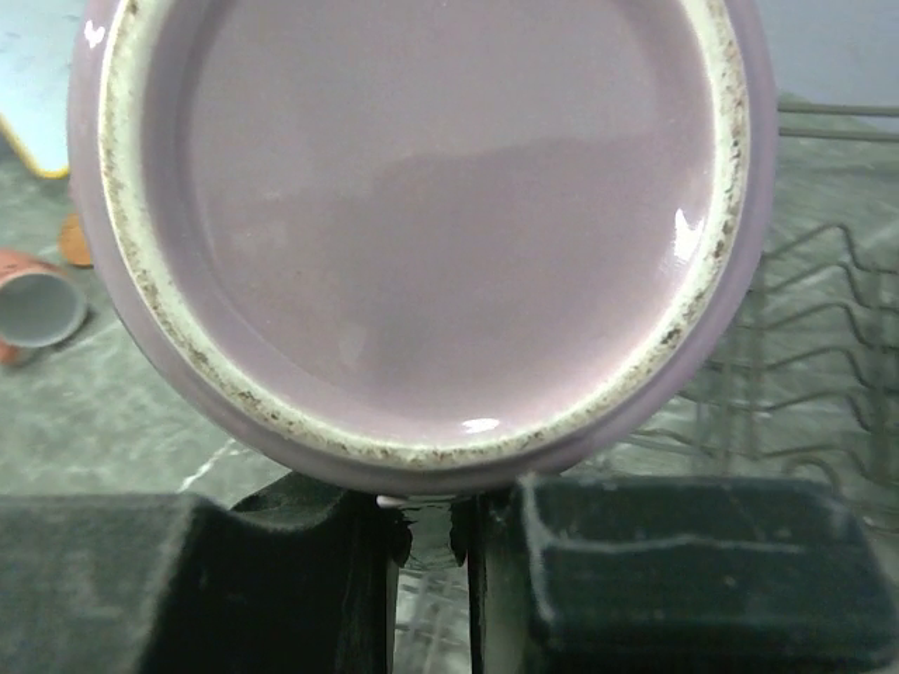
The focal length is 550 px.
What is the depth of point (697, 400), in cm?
35.0
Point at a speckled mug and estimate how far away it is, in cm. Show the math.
Pixel: (429, 242)
Edge pixels: (92, 247), (760, 247)
Size in pixels = 760 - 92 = 668 px
True size ~ 7.9 cm
Distance = focal length * true size / size in pixels = 550 * 7.9 / 668 = 6.5 cm
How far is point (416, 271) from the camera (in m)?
0.069
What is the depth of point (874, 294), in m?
0.358
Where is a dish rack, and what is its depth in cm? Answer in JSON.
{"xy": [794, 399], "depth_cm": 33.8}
